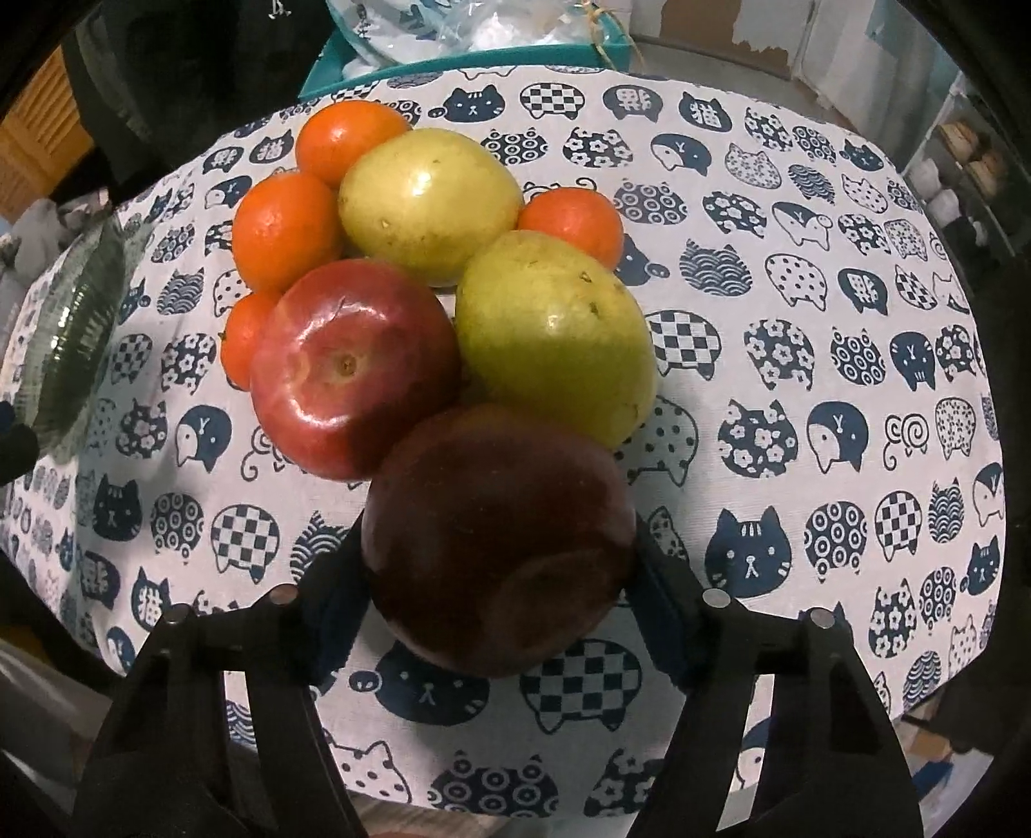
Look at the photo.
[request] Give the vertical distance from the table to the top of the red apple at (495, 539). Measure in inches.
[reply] About 2.7 inches
